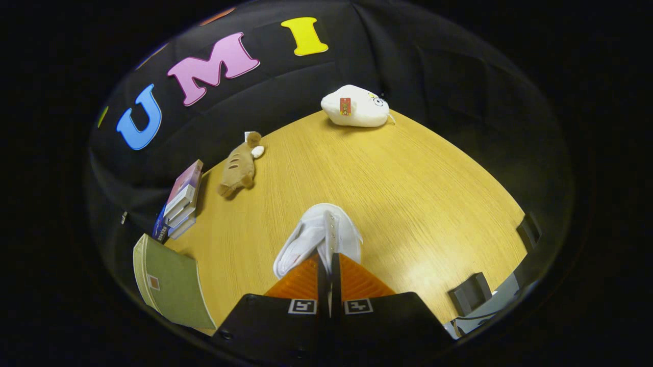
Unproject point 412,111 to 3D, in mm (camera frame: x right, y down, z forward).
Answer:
(433, -478, 722)

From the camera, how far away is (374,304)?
6.2 cm

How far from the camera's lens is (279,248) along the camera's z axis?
269 mm

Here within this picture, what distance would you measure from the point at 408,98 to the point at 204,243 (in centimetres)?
108.1

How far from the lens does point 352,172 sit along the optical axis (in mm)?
343

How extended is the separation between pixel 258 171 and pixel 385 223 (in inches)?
15.42

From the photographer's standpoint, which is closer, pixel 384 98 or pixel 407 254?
pixel 407 254

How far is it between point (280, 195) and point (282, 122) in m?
0.483

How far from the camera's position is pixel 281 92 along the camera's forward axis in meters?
0.568

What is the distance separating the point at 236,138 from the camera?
0.620 meters

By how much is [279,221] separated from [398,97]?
35.04 inches

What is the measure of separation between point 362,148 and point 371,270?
12.00 inches

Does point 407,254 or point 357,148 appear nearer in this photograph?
point 407,254

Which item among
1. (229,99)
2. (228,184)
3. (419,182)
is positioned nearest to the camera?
(419,182)

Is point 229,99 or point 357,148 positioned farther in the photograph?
point 229,99

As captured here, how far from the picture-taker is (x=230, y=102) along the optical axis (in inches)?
19.50

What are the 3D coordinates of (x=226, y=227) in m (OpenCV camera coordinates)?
(-0.262, 0.107, 0.350)

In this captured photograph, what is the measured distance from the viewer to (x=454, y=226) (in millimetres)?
194

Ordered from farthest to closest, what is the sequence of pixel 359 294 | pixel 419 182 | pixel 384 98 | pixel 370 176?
1. pixel 384 98
2. pixel 370 176
3. pixel 419 182
4. pixel 359 294

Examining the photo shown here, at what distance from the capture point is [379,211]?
0.852 feet

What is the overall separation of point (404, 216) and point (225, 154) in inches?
29.87

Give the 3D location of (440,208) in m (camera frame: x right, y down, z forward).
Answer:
(0.172, 0.034, 0.222)

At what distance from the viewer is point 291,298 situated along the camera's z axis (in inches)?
2.65
